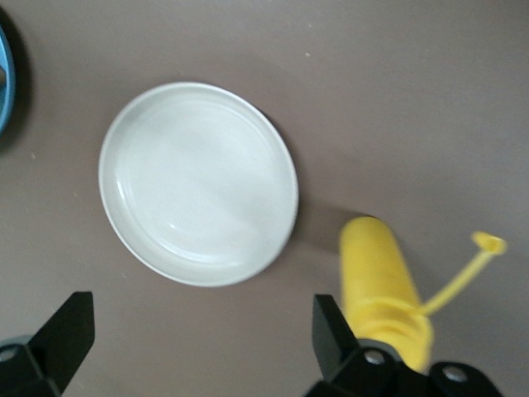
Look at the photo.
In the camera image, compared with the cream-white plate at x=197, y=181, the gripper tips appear lower.
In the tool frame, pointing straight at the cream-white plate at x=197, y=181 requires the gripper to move up.
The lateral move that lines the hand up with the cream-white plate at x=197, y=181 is 21 millimeters left.
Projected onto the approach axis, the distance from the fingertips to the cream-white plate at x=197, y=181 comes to 212 millimeters.
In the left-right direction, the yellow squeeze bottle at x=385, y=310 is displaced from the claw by 99 millimeters right.
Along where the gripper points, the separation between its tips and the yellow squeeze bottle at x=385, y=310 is 45 millimeters.
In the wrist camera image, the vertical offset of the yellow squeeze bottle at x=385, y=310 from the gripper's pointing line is 28 millimeters down.
